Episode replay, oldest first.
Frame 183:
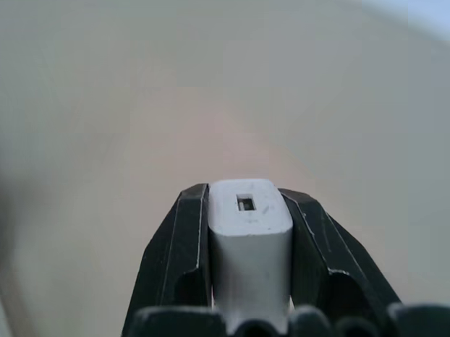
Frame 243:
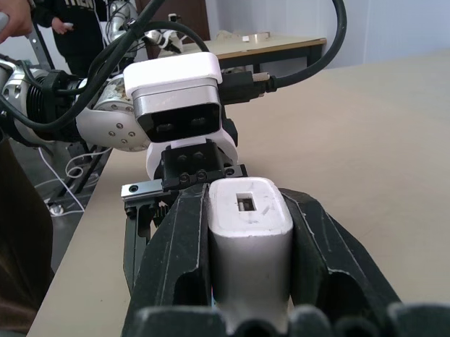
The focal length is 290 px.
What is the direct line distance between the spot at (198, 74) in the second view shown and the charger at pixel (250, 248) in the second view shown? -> 9 cm
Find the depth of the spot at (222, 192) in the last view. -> 9 cm
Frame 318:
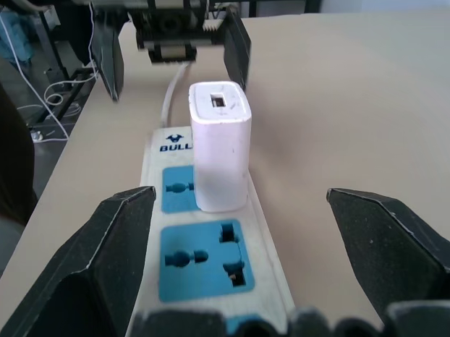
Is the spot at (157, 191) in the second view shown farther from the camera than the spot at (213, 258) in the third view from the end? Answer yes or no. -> Yes
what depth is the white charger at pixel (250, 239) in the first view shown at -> 7 cm
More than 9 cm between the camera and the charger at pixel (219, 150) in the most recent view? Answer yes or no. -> Yes
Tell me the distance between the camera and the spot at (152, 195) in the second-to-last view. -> 17 cm
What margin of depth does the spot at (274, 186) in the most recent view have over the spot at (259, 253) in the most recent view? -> 7 cm
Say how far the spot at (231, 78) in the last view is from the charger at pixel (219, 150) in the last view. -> 10 cm
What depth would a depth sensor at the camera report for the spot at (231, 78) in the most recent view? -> 21 cm
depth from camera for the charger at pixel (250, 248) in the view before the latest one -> 7 cm
